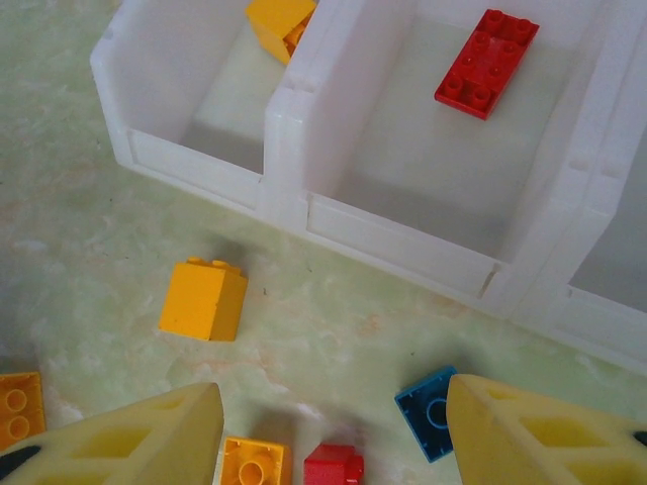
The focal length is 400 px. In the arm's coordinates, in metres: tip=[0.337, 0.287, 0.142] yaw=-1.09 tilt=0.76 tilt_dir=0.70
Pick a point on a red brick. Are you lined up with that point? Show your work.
Red brick: pixel (335, 468)
Spot straight below the gripper: (383, 379)
Gap right in the picture ≈ -0.021 m
Gap up in the picture ≈ -0.038 m
Picture right, in the arm's axes = (cos(yaw), sin(yaw)) = (cos(-1.09), sin(-1.09)) = (0.462, -0.887)
Picture up, in the arm's axes = (-sin(yaw), cos(yaw)) = (0.887, 0.462)
Move = gap right · picture right + gap up · picture up = -0.021 · (0.462, -0.887) + (-0.038) · (0.887, 0.462) = (-0.043, 0.001) m
Goal = tip + move = (0.337, 0.287) + (-0.043, 0.001) = (0.294, 0.288) m
Distance to move = √((-0.043)² + 0.001²) = 0.043 m
Lined up (within 0.02 m)? 0.043 ≥ 0.02, so no
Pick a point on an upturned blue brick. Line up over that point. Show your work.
Upturned blue brick: pixel (430, 410)
Spot straight below the gripper: (383, 379)
Gap right in the picture ≈ 0.023 m
Gap up in the picture ≈ -0.014 m
Picture right, in the arm's axes = (cos(yaw), sin(yaw)) = (cos(-1.09), sin(-1.09)) = (0.462, -0.887)
Picture up, in the arm's axes = (-sin(yaw), cos(yaw)) = (0.887, 0.462)
Move = gap right · picture right + gap up · picture up = 0.023 · (0.462, -0.887) + (-0.014) · (0.887, 0.462) = (-0.002, -0.027) m
Goal = tip + move = (0.337, 0.287) + (-0.002, -0.027) = (0.335, 0.260) m
Distance to move = √((-0.002)² + (-0.027)²) = 0.027 m
Lined up before moving (within 0.02 m)? 0.027 ≥ 0.02, so no
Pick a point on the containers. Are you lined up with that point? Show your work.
Containers: pixel (303, 192)
Spot straight below the gripper: (383, 379)
Gap right in the picture ≈ -0.028 m
Gap up in the picture ≈ 0.089 m
Picture right, in the arm's axes = (cos(yaw), sin(yaw)) = (cos(-1.09), sin(-1.09)) = (0.462, -0.887)
Picture up, in the arm's axes = (-sin(yaw), cos(yaw)) = (0.887, 0.462)
Move = gap right · picture right + gap up · picture up = -0.028 · (0.462, -0.887) + 0.089 · (0.887, 0.462) = (0.066, 0.066) m
Goal = tip + move = (0.337, 0.287) + (0.066, 0.066) = (0.403, 0.353) m
Distance to move = √(0.066² + 0.066²) = 0.093 m
Lined up (within 0.02 m)? 0.093 ≥ 0.02, so no
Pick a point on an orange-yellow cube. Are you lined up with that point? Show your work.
Orange-yellow cube: pixel (204, 300)
Spot straight below the gripper: (383, 379)
Gap right in the picture ≈ -0.089 m
Gap up in the picture ≈ 0.042 m
Picture right, in the arm's axes = (cos(yaw), sin(yaw)) = (cos(-1.09), sin(-1.09)) = (0.462, -0.887)
Picture up, in the arm's axes = (-sin(yaw), cos(yaw)) = (0.887, 0.462)
Move = gap right · picture right + gap up · picture up = -0.089 · (0.462, -0.887) + 0.042 · (0.887, 0.462) = (-0.004, 0.098) m
Goal = tip + move = (0.337, 0.287) + (-0.004, 0.098) = (0.333, 0.385) m
Distance to move = √((-0.004)² + 0.098²) = 0.098 m
Lined up (within 0.02 m)? 0.098 ≥ 0.02, so no
